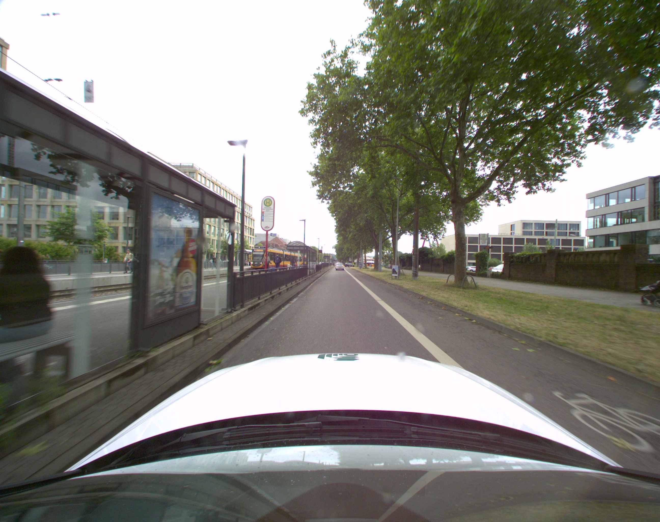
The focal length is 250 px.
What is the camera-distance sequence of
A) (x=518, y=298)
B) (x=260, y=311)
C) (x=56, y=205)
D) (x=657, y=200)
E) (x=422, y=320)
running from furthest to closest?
(x=56, y=205) → (x=657, y=200) → (x=518, y=298) → (x=260, y=311) → (x=422, y=320)

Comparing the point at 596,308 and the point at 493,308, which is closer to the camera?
the point at 493,308

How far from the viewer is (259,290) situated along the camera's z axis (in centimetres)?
793

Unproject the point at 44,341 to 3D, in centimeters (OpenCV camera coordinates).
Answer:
(-279, 77, 238)

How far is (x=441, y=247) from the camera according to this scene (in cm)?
7166

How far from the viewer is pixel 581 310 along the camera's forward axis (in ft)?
25.2

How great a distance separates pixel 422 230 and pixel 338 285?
27038 mm

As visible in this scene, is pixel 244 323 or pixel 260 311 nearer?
pixel 244 323

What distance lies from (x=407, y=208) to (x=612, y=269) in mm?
14896

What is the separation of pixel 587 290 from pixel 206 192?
768 inches

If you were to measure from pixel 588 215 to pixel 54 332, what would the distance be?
236 feet

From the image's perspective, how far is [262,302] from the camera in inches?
310

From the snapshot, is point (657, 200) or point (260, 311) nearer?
point (260, 311)

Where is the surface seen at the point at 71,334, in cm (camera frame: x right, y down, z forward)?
(-274, 77, 257)

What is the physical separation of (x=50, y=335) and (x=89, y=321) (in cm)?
35

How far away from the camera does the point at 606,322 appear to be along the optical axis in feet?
19.1

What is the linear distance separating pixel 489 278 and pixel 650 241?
3994 cm

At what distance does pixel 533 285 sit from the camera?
17.1 m

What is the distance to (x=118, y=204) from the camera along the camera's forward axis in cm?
456

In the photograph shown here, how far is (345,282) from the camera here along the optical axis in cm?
1951

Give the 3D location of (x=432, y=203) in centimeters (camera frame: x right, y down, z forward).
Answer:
(897, -502, 2252)

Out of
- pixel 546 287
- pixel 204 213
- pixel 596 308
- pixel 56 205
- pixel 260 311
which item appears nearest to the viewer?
pixel 204 213

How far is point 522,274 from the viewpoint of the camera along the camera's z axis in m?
21.0
